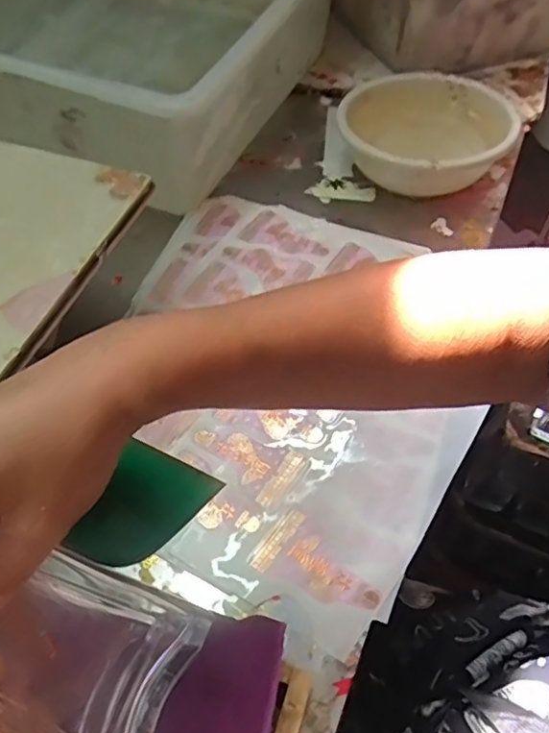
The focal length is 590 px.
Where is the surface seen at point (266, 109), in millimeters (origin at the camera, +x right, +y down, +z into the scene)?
(-13, -317, 789)

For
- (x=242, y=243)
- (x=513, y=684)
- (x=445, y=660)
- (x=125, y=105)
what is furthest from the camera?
(x=242, y=243)

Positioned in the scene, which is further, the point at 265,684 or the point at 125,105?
the point at 125,105

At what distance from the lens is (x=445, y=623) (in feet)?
1.57

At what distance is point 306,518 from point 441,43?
670 millimetres

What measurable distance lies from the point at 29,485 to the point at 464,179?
60.6 centimetres

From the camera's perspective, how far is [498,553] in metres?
0.87

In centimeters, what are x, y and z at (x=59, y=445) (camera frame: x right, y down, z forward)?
(-8.1, 3.1, 21.6)

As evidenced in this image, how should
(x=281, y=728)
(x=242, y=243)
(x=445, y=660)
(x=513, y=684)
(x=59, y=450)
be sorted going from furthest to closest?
1. (x=242, y=243)
2. (x=445, y=660)
3. (x=513, y=684)
4. (x=281, y=728)
5. (x=59, y=450)

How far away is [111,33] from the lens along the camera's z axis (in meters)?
0.72

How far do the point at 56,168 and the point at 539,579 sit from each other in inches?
33.08

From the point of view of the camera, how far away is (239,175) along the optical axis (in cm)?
74.1

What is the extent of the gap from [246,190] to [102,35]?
0.24 m

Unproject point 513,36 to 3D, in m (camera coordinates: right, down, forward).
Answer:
(0.326, -0.445, 0.890)

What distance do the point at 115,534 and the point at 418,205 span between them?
564 mm

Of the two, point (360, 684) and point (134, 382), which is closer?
point (134, 382)

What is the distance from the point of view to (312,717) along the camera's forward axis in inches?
14.08

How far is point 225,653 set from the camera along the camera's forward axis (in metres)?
0.34

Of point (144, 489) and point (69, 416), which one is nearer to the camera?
point (69, 416)

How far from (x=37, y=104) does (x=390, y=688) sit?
63.4cm

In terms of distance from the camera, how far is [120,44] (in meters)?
0.71

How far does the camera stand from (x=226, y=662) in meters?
0.34

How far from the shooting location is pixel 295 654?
0.38 m
